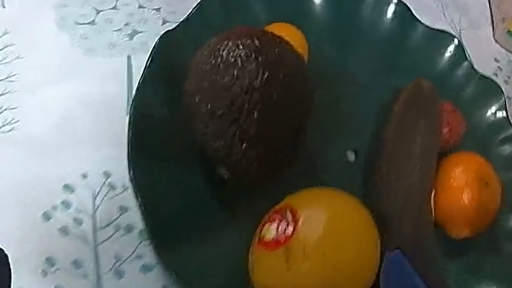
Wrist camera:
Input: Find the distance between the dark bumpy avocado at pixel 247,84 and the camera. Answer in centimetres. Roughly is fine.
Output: 19 centimetres
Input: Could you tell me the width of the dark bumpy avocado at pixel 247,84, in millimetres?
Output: 58 millimetres
